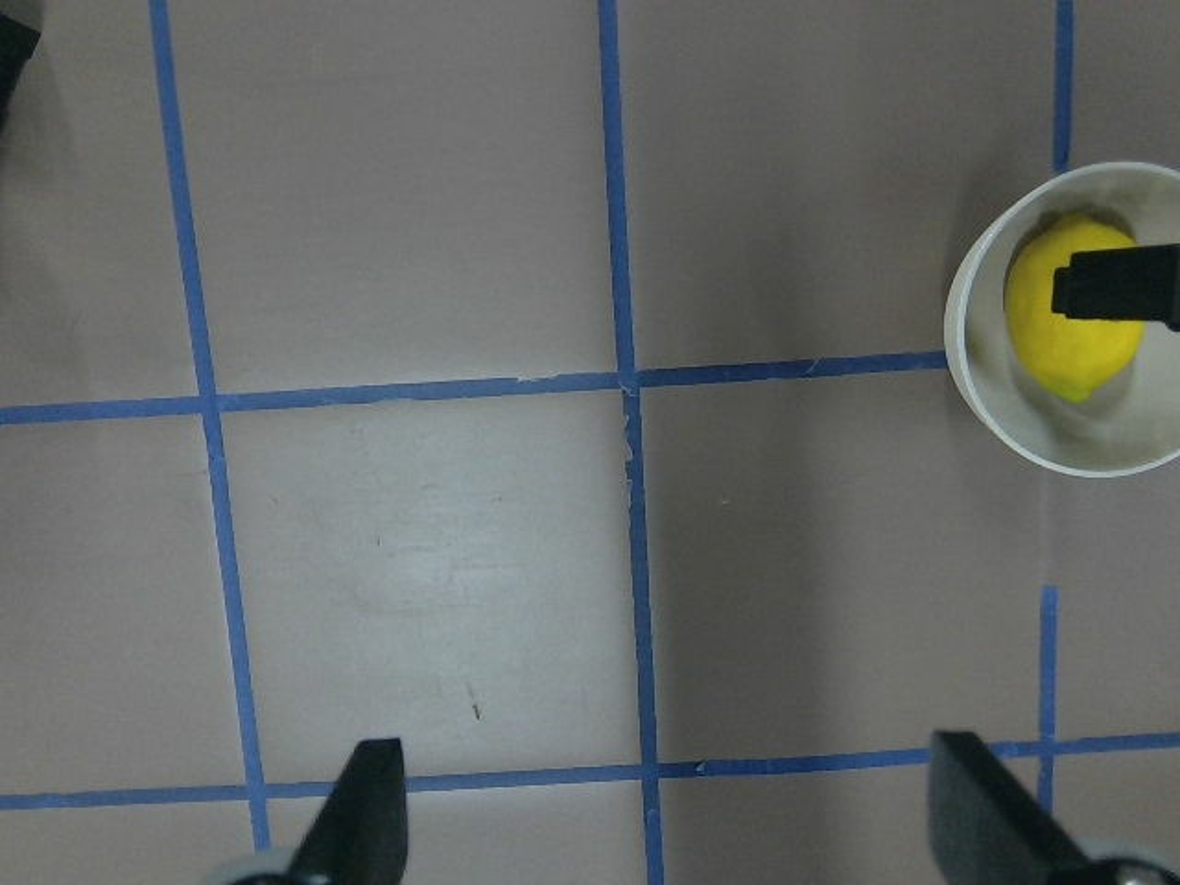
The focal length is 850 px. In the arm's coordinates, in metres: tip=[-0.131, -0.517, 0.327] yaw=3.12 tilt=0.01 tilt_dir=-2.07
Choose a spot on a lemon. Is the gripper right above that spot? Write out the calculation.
Lemon: pixel (1072, 354)
Spot straight below the gripper: (618, 484)
Offset right in the image ≈ 0.228 m
Offset up in the image ≈ 0.069 m
Image right, in the arm's axes = (cos(yaw), sin(yaw)) = (cos(3.12), sin(3.12)) = (-1.000, 0.022)
Image up, in the arm's axes = (-sin(yaw), cos(yaw)) = (-0.022, -1.000)
Move = offset right * image right + offset up * image up = 0.228 * (-1.000, 0.022) + 0.069 * (-0.022, -1.000) = (-0.230, -0.064) m
Goal = tip + move = (-0.131, -0.517) + (-0.230, -0.064) = (-0.361, -0.581) m
Length of the move = sqrt((-0.230)^2 + (-0.064)^2) = 0.239 m
Lined up (within 0.02 m)? 0.239 >= 0.02, so no
